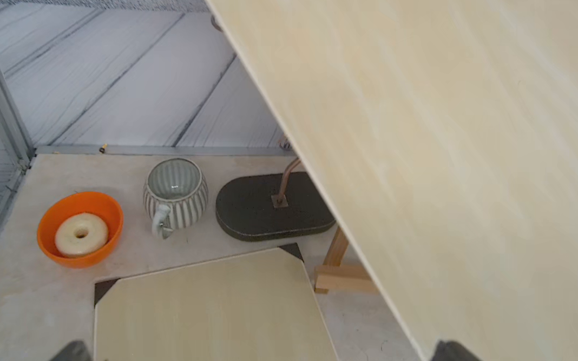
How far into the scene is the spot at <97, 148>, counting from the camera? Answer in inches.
The camera is 25.3 inches from the spot at <97, 148>.

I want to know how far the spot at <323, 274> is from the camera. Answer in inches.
19.8 inches or so.

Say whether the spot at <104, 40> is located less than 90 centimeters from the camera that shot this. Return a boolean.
True

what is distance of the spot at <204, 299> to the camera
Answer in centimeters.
50.5 centimeters from the camera.

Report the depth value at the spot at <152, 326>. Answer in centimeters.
Looks like 47.1 centimeters.

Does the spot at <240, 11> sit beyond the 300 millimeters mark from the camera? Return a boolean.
False

